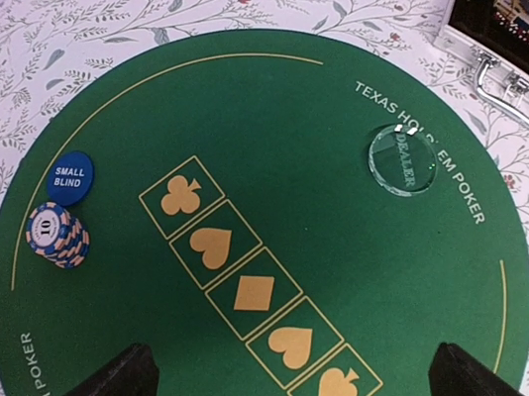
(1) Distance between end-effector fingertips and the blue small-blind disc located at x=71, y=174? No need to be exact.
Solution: about 25 centimeters
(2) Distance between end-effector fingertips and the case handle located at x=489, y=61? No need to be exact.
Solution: about 33 centimeters
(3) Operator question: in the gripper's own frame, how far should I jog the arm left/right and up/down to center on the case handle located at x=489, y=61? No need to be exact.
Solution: 20 centimeters right, 9 centimeters up
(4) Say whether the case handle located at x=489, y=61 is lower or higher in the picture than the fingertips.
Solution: higher
